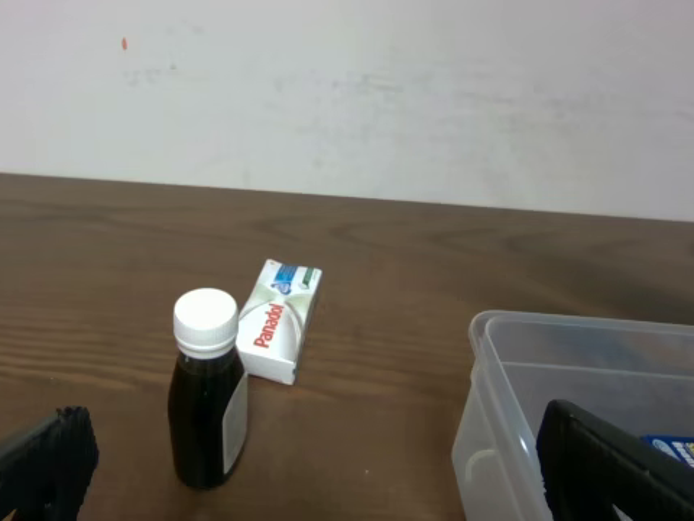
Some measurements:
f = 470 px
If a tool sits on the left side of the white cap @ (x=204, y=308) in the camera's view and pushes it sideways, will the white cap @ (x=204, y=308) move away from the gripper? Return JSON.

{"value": "no"}

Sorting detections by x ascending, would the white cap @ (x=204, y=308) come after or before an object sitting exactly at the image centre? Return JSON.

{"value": "before"}

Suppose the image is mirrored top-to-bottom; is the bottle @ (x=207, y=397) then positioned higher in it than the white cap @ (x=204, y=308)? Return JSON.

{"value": "yes"}

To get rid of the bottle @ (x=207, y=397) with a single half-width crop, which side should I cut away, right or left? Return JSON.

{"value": "left"}

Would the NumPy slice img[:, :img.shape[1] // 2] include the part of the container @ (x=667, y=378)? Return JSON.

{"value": "no"}

